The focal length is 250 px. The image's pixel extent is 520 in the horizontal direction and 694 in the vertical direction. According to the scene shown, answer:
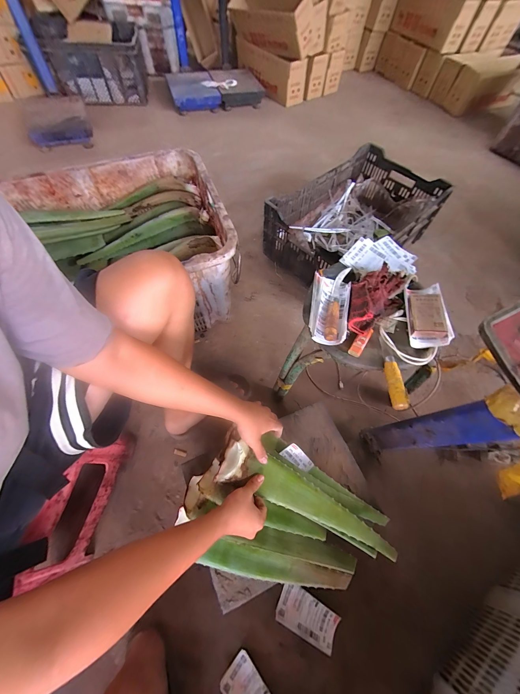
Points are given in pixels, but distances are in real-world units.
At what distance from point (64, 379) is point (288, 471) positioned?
459 millimetres

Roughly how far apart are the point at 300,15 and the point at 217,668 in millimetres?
2865

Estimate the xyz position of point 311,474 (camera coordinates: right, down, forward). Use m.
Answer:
(0.120, 0.298, 0.590)

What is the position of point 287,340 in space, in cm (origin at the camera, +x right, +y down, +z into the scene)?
(9.7, -2.2, 89.4)

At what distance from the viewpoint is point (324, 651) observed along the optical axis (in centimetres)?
54.1

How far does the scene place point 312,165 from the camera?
4.482 ft

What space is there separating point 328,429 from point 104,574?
0.51 metres

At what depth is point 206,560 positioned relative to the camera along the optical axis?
1.705 feet

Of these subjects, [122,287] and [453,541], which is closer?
[122,287]

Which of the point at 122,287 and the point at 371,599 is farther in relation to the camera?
the point at 371,599

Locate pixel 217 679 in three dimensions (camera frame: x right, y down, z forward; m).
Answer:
(-0.088, 0.692, 0.525)

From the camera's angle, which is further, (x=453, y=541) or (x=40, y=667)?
(x=453, y=541)

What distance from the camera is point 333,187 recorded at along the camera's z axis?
1.09 m

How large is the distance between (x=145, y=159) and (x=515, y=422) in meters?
1.04

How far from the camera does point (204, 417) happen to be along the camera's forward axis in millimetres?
753

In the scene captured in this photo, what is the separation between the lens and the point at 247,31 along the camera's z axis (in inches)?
70.09

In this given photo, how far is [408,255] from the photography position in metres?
0.59

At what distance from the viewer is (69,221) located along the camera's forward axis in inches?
29.05

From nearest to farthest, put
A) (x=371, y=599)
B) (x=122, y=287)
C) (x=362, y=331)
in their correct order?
(x=122, y=287), (x=362, y=331), (x=371, y=599)

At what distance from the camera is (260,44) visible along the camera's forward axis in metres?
1.74

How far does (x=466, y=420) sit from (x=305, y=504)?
345 millimetres

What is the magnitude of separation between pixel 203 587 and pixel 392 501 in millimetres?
513

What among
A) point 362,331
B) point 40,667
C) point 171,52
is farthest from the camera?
point 171,52
